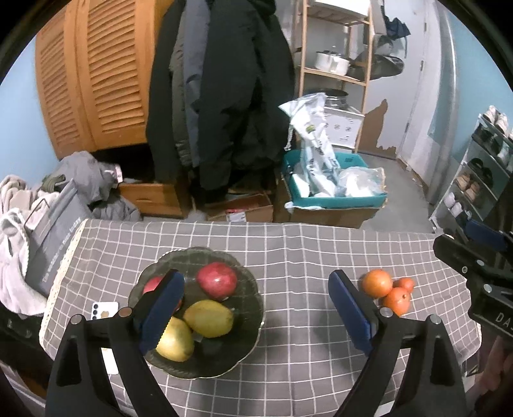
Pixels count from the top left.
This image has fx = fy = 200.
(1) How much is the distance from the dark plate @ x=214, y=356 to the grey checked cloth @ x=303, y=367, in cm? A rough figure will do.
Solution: ~15 cm
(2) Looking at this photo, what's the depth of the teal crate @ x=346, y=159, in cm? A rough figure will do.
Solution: ~76 cm
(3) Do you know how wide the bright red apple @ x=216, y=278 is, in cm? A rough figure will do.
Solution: ~6 cm
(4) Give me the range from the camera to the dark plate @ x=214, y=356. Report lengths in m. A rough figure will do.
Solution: ~0.26 m
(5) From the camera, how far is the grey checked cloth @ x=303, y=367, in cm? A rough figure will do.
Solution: ~23 cm
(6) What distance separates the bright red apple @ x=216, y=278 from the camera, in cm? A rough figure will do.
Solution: ~30 cm
